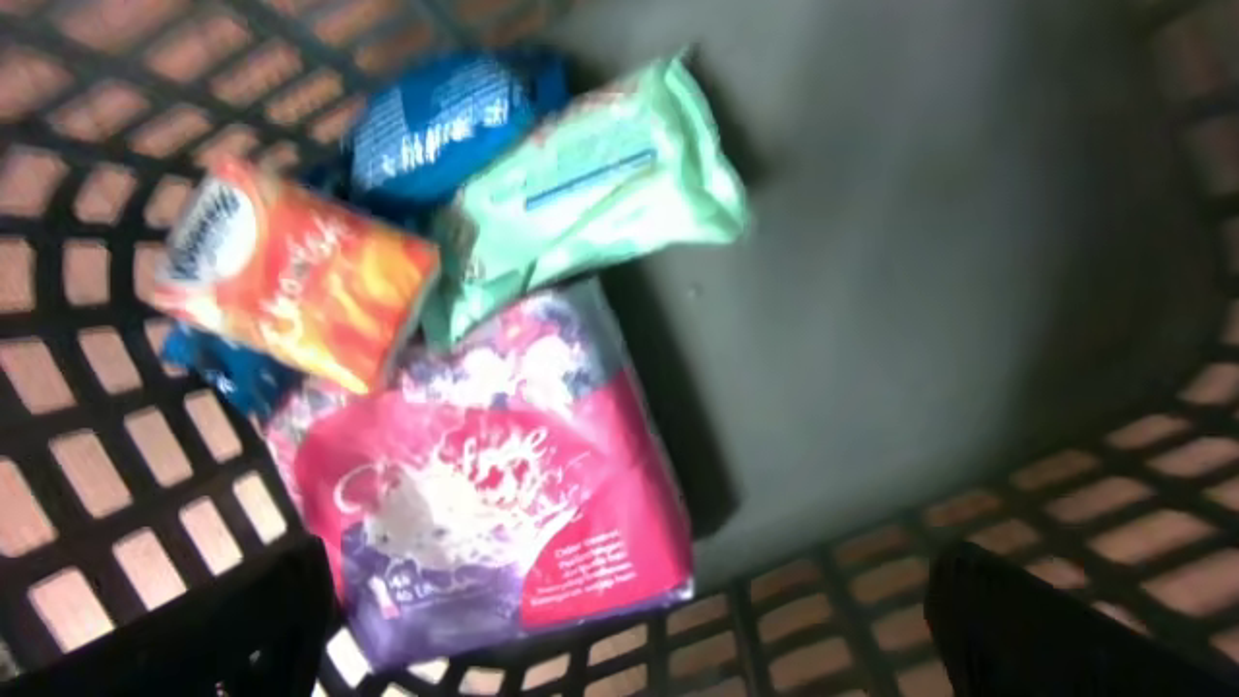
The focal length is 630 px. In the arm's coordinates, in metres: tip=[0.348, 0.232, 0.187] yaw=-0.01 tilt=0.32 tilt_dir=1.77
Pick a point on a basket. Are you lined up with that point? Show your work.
Basket: at (151, 84)
Spot straight below the gripper: (648, 393)
Error right in the image ≈ -0.134 m
Error up in the image ≈ 0.094 m
Image right, in the arm's axes = (cos(yaw), sin(yaw)) = (cos(-0.01), sin(-0.01)) = (1.000, -0.010)
Image up, in the arm's axes = (-sin(yaw), cos(yaw)) = (0.010, 1.000)
Move = error right × image right + error up × image up = -0.134 × (1.000, -0.010) + 0.094 × (0.010, 1.000) = (-0.133, 0.095) m
New position = tip + move = (0.348, 0.232) + (-0.133, 0.095) = (0.215, 0.327) m
Length of the move = √((-0.133)² + 0.095²) = 0.163 m
Lined up (within 0.02 m)? 0.163 ≥ 0.02, so no
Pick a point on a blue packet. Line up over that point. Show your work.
Blue packet: at (467, 103)
Spot straight below the gripper: (648, 393)
Error right in the image ≈ -0.062 m
Error up in the image ≈ 0.098 m
Image right, in the arm's axes = (cos(yaw), sin(yaw)) = (cos(-0.01), sin(-0.01)) = (1.000, -0.010)
Image up, in the arm's axes = (-sin(yaw), cos(yaw)) = (0.010, 1.000)
Move = error right × image right + error up × image up = -0.062 × (1.000, -0.010) + 0.098 × (0.010, 1.000) = (-0.061, 0.099) m
New position = tip + move = (0.348, 0.232) + (-0.061, 0.099) = (0.287, 0.331) m
Length of the move = √((-0.061)² + 0.099²) = 0.116 m
Lined up to begin with (within 0.02 m)? 0.116 ≥ 0.02, so no
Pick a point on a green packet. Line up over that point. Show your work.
Green packet: at (616, 186)
Spot straight below the gripper: (648, 393)
Error right in the image ≈ -0.011 m
Error up in the image ≈ 0.070 m
Image right, in the arm's axes = (cos(yaw), sin(yaw)) = (cos(-0.01), sin(-0.01)) = (1.000, -0.010)
Image up, in the arm's axes = (-sin(yaw), cos(yaw)) = (0.010, 1.000)
Move = error right × image right + error up × image up = -0.011 × (1.000, -0.010) + 0.070 × (0.010, 1.000) = (-0.010, 0.070) m
New position = tip + move = (0.348, 0.232) + (-0.010, 0.070) = (0.338, 0.302) m
Length of the move = √((-0.010)² + 0.070²) = 0.071 m
Lined up to begin with (within 0.02 m)? 0.071 ≥ 0.02, so no
